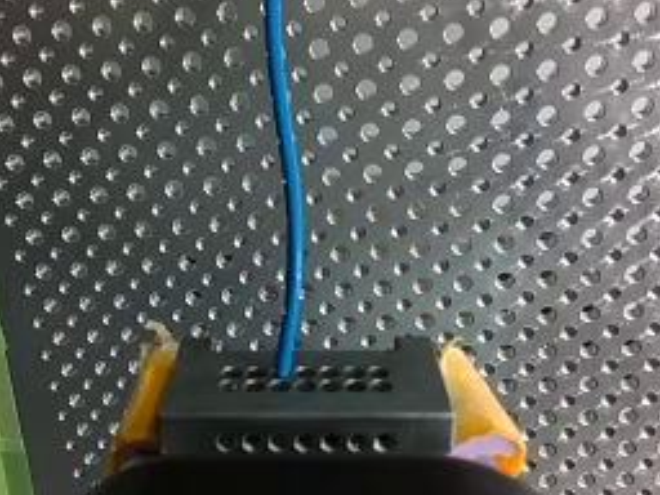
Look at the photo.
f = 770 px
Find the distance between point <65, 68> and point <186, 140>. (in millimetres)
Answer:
roughly 66 millimeters
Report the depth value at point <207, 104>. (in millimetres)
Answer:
The camera is 373 millimeters from point <207, 104>.
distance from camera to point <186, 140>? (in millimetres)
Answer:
It's roughly 377 millimeters from the lens.
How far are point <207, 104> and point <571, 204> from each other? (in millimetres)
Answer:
Straight line: 179 millimeters.
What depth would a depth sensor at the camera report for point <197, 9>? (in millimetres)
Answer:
It's about 354 millimeters away.
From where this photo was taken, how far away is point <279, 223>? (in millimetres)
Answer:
It's roughly 388 millimeters from the lens.
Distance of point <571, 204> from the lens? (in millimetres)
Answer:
373 millimeters, roughly.
